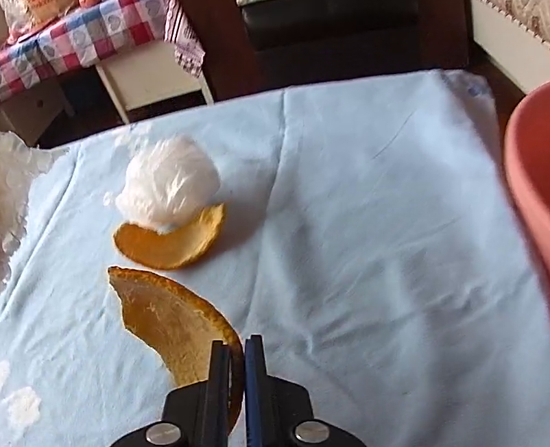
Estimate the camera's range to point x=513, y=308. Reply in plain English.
The depth is 7 in.

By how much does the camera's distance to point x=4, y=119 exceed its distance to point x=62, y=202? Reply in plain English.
47 in.

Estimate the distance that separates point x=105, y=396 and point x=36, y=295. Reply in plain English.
It's about 5 in.

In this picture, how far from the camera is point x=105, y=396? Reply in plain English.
Approximately 8 in.

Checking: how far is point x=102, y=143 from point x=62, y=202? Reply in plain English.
My estimate is 3 in.

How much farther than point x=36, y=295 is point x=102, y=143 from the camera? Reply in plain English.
It's 5 in deeper.

